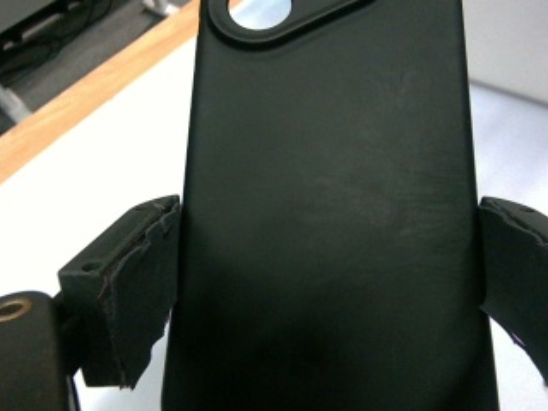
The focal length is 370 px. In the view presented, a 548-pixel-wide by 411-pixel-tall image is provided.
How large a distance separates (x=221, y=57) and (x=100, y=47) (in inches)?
73.01

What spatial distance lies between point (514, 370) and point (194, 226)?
17.1 cm

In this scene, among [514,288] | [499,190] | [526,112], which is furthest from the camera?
[526,112]

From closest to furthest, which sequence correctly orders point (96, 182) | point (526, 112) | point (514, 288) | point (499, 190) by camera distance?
point (514, 288) → point (499, 190) → point (526, 112) → point (96, 182)

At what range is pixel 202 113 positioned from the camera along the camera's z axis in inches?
4.14

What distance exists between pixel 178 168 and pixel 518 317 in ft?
0.818

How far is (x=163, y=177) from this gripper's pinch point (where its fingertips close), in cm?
20.1

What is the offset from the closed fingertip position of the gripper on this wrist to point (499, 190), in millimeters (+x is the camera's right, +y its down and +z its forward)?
(125, -17, 110)

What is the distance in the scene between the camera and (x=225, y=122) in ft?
0.338

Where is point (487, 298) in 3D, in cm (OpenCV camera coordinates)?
(5.2, 2.3, 8.7)

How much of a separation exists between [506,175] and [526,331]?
0.185 meters

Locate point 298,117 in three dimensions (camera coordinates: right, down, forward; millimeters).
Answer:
(7, -24, 100)

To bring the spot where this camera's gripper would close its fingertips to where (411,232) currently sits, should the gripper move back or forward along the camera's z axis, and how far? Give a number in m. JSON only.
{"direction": "back", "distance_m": 0.022}

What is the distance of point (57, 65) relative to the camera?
5.425ft

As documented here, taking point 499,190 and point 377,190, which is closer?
point 377,190

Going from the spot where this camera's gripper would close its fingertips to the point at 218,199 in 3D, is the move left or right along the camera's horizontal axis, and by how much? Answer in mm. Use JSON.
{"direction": "left", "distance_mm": 30}

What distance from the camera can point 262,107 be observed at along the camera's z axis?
10.2cm

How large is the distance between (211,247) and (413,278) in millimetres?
51

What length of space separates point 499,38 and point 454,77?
0.611 feet

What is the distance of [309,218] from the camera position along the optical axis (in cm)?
9.5

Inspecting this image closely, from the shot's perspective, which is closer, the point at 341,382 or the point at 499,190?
the point at 341,382

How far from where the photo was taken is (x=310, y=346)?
0.089m

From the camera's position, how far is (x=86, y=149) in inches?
12.60

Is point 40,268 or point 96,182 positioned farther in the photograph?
point 96,182

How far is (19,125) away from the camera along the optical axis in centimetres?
39.5

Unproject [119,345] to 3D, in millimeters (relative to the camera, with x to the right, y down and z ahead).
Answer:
(-29, 26, 70)

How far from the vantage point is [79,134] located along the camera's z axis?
0.333 meters
